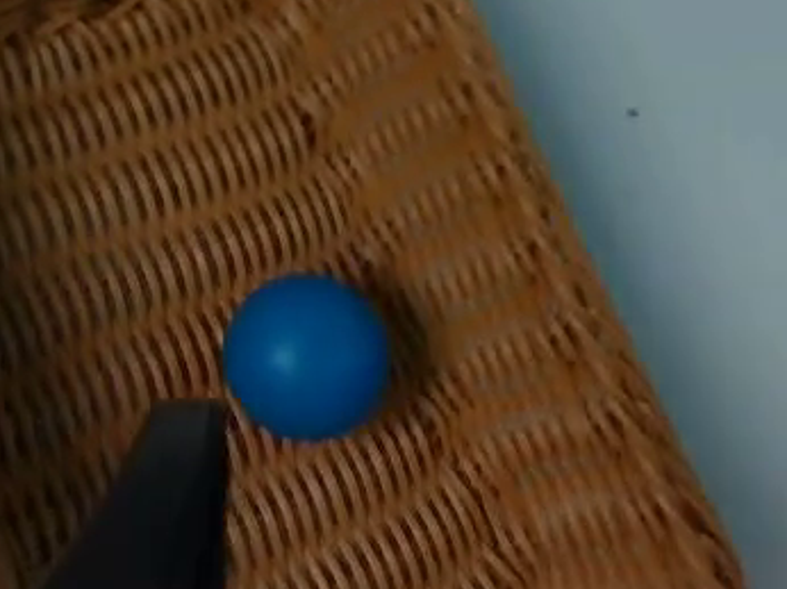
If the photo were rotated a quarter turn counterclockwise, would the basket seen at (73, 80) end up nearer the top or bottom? bottom
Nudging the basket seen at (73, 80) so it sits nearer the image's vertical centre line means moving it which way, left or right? right
